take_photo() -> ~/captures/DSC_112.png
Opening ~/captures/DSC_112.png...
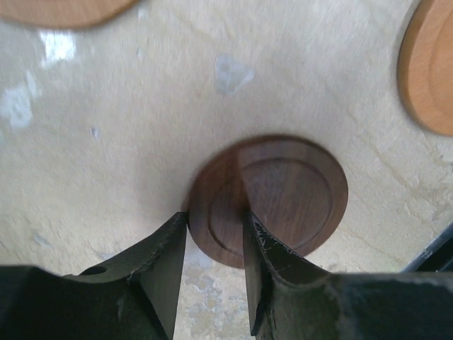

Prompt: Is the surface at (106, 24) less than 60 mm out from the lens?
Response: No

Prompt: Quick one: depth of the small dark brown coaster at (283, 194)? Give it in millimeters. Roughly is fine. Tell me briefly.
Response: Depth: 149 mm.

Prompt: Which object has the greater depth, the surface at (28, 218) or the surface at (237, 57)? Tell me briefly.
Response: Looks like the surface at (28, 218).

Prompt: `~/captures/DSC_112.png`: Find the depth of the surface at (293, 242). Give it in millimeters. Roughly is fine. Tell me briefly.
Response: About 167 mm.

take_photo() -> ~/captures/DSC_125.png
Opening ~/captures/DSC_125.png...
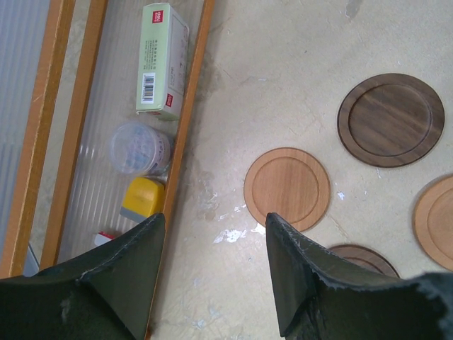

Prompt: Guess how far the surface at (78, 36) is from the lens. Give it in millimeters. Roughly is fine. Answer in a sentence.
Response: The camera is 405 mm from the surface at (78, 36).

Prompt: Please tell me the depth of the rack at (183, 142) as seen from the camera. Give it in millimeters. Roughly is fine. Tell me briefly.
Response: 311 mm or so.

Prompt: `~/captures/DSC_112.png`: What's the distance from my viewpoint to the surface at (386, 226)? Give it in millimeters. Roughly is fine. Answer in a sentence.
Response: It's 178 mm away.

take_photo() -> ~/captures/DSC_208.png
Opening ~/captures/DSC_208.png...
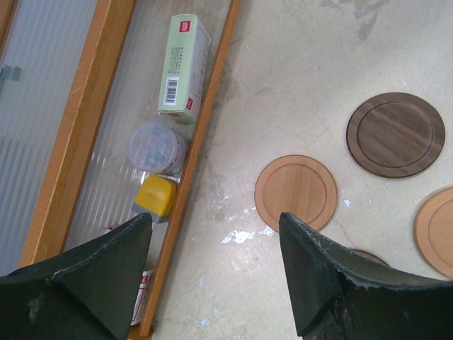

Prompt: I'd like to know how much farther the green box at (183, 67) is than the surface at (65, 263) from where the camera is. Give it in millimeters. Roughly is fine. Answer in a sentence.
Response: It's 227 mm deeper.

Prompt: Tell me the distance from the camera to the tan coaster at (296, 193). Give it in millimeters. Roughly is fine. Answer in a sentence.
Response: That's 304 mm.

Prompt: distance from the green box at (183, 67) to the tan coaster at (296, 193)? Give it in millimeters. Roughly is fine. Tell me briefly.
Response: Best guess: 188 mm.

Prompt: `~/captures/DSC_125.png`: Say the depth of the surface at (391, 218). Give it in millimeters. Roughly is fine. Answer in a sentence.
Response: The surface at (391, 218) sits about 259 mm away.

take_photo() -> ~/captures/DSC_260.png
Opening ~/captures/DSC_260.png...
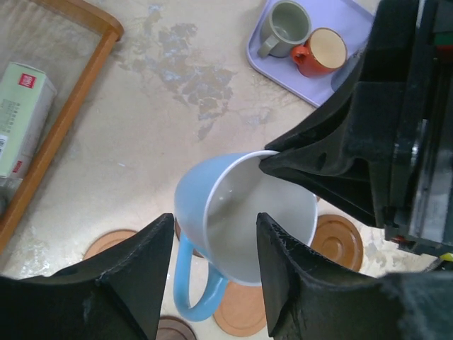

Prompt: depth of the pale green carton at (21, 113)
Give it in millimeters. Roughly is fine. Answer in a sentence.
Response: That's 269 mm.

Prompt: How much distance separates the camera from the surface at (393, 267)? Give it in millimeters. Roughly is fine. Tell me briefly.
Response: About 452 mm.

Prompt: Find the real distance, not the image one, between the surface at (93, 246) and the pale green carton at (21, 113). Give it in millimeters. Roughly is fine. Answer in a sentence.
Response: It's about 161 mm.

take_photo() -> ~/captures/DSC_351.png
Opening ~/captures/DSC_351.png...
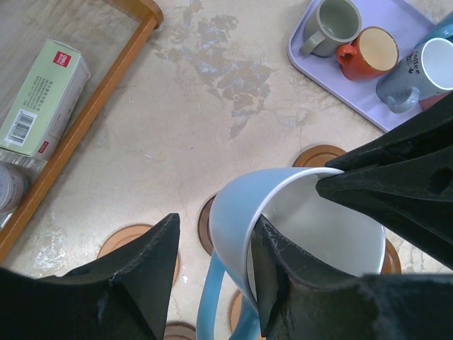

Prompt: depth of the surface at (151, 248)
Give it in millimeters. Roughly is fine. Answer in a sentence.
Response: It's about 93 mm away.

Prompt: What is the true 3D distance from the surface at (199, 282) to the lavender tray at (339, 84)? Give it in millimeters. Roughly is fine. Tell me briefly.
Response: Roughly 337 mm in a straight line.

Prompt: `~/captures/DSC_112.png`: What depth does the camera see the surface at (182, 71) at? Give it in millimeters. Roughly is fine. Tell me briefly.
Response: 115 mm or so.

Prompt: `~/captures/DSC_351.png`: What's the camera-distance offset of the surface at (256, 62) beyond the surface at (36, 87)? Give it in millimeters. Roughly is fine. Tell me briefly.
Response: Just about 125 mm.

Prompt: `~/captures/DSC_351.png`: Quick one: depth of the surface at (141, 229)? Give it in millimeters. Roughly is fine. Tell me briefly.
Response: Looks like 313 mm.

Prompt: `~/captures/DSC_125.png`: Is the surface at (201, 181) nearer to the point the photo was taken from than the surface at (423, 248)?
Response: No

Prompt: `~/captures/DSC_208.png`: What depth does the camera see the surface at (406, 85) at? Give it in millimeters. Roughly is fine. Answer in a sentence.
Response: It's 287 mm away.

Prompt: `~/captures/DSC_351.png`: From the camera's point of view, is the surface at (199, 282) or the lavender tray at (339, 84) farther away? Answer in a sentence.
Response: That would be the lavender tray at (339, 84).

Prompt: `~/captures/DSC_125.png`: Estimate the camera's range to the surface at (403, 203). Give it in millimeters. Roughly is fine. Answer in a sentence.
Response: I'd say 256 mm.

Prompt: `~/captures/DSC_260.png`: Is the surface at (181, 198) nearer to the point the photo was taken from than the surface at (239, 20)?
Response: Yes

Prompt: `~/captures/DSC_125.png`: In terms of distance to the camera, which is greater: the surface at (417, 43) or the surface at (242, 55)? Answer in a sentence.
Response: The surface at (242, 55) is deeper.

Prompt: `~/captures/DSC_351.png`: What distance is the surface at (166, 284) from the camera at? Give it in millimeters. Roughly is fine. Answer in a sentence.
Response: I'd say 112 mm.

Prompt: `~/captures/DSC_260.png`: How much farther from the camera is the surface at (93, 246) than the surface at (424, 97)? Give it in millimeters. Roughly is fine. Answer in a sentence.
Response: The gap is 254 mm.

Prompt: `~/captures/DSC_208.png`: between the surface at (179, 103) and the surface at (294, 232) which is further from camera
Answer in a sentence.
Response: The surface at (179, 103), it's more distant.

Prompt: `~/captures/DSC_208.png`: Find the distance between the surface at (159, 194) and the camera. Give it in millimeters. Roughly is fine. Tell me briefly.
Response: About 336 mm.

